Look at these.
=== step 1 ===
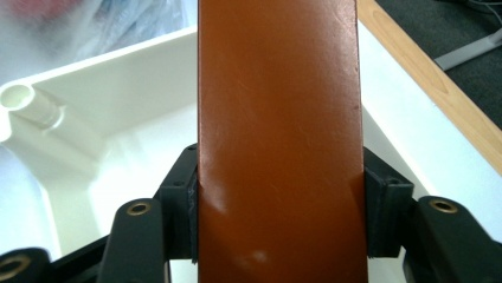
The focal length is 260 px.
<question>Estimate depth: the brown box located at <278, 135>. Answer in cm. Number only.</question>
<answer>7.8</answer>
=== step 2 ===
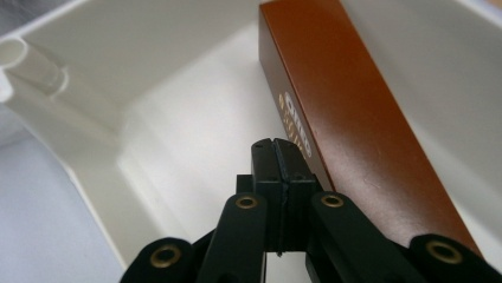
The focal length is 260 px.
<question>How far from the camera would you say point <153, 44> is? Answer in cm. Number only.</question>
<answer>17.2</answer>
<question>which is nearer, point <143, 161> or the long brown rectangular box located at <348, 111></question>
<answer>long brown rectangular box located at <348, 111></answer>
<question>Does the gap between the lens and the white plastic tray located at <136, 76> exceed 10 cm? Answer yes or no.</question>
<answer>yes</answer>
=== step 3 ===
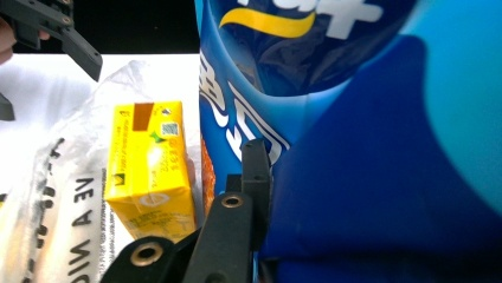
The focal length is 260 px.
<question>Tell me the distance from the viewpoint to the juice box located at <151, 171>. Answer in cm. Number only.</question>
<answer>13.1</answer>
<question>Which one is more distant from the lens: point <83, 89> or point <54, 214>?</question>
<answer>point <83, 89></answer>
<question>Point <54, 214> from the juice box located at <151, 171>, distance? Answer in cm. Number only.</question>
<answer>14.7</answer>
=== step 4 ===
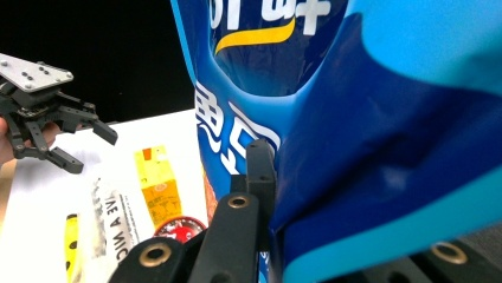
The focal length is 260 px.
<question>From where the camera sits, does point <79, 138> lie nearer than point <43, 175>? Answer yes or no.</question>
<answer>no</answer>
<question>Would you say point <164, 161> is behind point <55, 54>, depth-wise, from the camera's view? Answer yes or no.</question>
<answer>no</answer>
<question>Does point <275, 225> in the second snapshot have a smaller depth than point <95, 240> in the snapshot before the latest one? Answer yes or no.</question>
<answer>yes</answer>
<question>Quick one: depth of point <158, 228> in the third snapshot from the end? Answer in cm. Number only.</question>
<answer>16.4</answer>
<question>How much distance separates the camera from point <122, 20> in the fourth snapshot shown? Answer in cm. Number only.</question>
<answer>101.6</answer>
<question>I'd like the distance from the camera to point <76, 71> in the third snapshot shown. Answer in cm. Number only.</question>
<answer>31.6</answer>
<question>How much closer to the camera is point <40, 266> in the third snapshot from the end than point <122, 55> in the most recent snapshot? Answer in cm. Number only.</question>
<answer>95.6</answer>
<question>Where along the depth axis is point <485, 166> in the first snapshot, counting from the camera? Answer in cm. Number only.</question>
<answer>24.4</answer>
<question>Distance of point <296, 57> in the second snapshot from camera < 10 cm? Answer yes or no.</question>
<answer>no</answer>
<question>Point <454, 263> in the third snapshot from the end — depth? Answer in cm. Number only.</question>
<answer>5.4</answer>
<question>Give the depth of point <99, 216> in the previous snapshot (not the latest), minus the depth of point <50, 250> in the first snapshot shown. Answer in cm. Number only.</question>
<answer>3.2</answer>
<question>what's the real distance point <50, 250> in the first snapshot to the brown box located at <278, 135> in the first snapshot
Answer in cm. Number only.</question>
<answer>20.3</answer>
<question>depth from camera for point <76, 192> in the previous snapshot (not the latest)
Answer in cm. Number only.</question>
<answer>22.6</answer>
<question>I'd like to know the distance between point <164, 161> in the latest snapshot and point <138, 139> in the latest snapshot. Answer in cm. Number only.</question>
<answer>20.8</answer>
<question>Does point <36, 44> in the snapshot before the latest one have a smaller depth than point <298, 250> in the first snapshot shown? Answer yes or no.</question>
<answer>no</answer>
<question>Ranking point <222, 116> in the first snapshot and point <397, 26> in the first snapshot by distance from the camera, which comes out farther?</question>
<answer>point <397, 26> in the first snapshot</answer>
